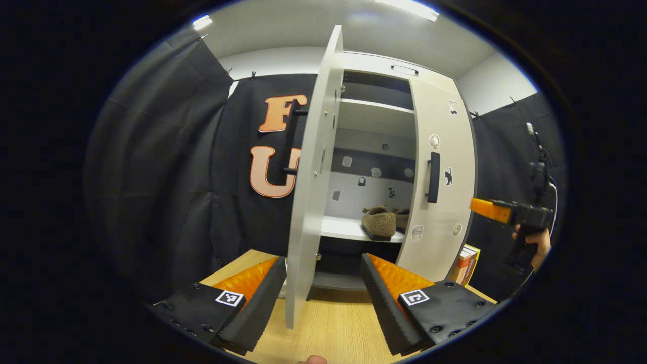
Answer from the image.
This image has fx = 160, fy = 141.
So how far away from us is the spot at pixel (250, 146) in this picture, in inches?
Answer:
approx. 33.4 in
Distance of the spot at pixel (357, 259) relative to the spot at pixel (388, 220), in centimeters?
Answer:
approx. 37.0 cm
